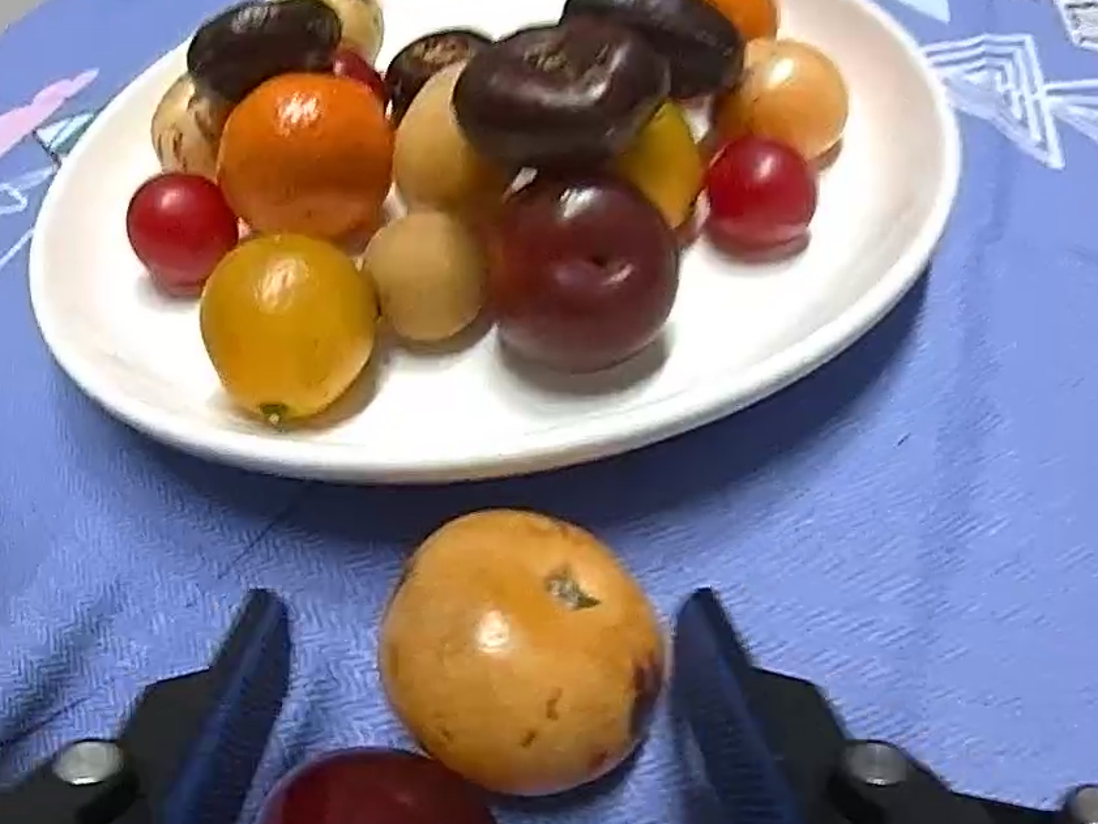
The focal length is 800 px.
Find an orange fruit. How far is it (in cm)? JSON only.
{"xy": [524, 653], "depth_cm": 10.5}
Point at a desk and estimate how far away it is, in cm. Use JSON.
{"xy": [1079, 529], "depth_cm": 13.1}
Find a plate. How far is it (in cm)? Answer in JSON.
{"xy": [883, 255], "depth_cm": 14.9}
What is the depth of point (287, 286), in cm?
15.2
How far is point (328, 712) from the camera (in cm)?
13.8
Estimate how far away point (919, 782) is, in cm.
7.1
